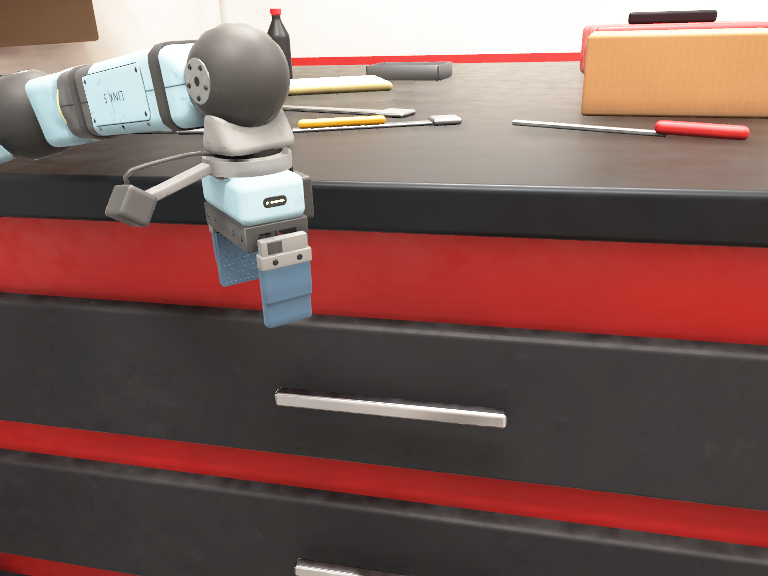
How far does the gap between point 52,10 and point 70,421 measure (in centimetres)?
250.7

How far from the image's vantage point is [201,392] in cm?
93.0

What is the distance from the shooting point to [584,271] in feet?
2.521

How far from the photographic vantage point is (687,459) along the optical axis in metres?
0.802

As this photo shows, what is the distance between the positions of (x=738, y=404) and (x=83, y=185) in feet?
2.728

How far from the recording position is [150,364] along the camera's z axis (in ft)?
3.053

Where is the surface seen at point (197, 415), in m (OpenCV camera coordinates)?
(-0.275, 0.188, 0.948)

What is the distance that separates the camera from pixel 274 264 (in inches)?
19.09

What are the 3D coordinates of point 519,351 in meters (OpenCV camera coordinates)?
(0.167, 0.078, 0.794)

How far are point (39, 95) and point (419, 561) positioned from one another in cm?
79.2

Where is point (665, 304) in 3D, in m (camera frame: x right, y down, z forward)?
(0.334, 0.020, 0.762)

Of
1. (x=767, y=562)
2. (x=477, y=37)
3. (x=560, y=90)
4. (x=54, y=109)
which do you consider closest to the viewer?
(x=54, y=109)

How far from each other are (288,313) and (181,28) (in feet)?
13.865

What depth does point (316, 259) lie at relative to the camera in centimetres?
84.0

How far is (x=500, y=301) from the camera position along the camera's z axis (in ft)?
2.647

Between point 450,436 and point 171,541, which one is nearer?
point 450,436

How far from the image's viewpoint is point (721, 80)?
1.025 meters

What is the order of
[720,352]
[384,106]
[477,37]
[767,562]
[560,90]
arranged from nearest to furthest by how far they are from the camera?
[720,352], [767,562], [384,106], [560,90], [477,37]

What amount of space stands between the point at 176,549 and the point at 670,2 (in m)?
4.281

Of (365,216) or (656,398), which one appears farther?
(656,398)

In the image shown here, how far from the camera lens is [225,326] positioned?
87.6 centimetres

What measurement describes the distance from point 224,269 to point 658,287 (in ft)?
1.635

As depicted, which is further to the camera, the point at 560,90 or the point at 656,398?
the point at 560,90
